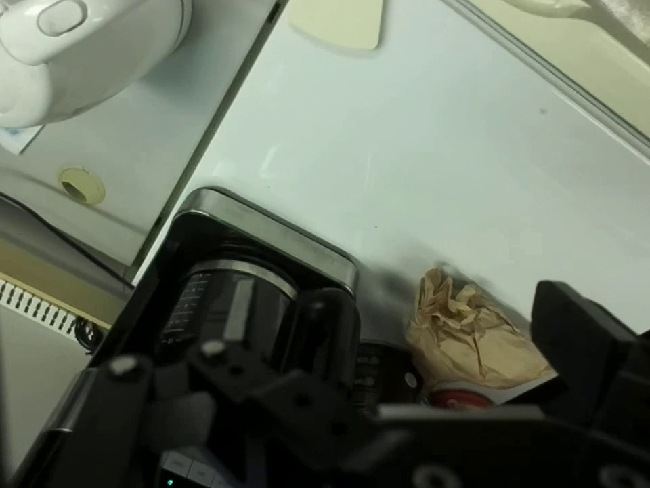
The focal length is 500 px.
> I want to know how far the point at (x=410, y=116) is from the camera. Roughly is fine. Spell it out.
Four hundred eighteen millimetres.
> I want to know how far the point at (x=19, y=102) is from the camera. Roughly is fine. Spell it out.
Three hundred sixty-two millimetres.
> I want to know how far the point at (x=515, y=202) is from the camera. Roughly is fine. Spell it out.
Four hundred fifty-seven millimetres.
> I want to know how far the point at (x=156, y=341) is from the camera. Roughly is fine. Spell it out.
Four hundred nine millimetres.
